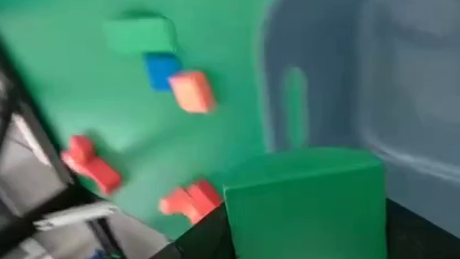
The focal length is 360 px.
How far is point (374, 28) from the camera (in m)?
0.192
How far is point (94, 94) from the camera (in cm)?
45.0
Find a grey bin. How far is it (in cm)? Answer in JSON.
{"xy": [453, 53], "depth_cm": 17.5}
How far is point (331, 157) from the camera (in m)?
0.094
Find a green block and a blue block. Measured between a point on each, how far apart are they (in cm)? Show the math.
Green block: pixel (304, 194), depth ≈ 8.3 cm
Blue block: pixel (164, 66), depth ≈ 31.0 cm
Offset in the image plane ≈ 12.7 cm
Depth offset = 31.0 − 8.3 = 22.7 cm
Total distance = √(offset in the image plane² + depth offset²) = √(12.7² + 22.7²) = 26.0 cm
